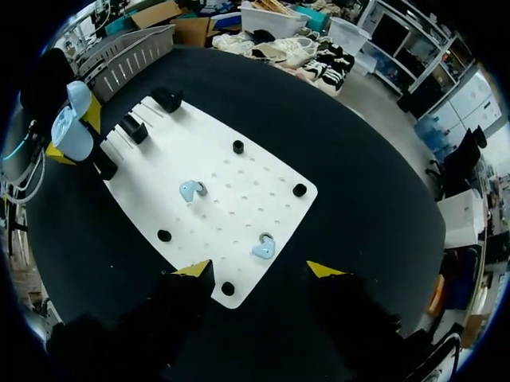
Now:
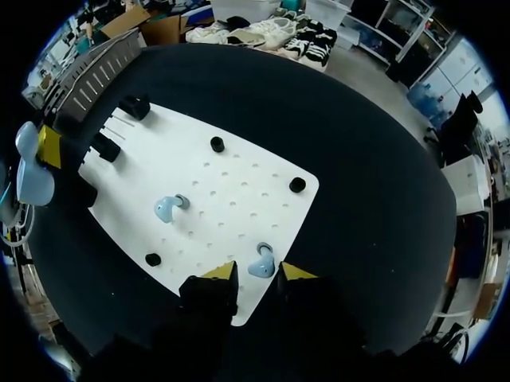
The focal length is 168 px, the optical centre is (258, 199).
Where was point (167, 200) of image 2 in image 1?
[192, 183]
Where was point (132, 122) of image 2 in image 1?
[161, 113]
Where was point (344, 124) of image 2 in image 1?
[346, 146]
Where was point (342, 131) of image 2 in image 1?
[343, 152]
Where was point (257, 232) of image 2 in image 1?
[262, 225]
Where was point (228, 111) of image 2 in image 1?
[249, 120]
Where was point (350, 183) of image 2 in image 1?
[344, 196]
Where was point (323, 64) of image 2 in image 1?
[337, 89]
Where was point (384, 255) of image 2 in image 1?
[369, 263]
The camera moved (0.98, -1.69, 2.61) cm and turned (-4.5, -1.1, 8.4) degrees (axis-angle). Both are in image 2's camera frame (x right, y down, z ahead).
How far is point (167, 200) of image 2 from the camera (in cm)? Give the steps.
In image 1: (192, 183)
Lens distortion: too large to triangulate
Depth by eye ~ 10.9 cm
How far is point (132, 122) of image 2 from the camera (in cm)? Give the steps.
In image 1: (161, 113)
Lens distortion: too large to triangulate
Depth by eye ~ 15.2 cm
